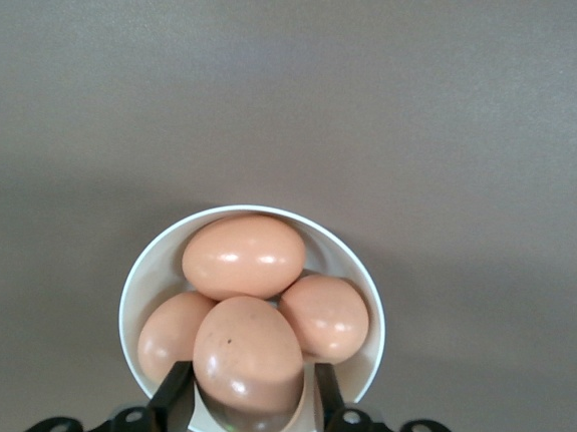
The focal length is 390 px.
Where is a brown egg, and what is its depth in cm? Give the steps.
Location: (167, 336)
Edge pixels: (151, 379), (189, 292)
Apparent size = √((189 - 151)² + (379 - 292)²) = 95 px
True size ≈ 4.2 cm
Depth = focal length · true size / apparent size = 390 · 4.2 / 95 = 17.2 cm
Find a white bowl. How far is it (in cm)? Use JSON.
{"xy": [156, 278], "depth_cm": 18.8}
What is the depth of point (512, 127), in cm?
19.0
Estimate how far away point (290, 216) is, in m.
0.165
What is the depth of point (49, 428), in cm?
10.6
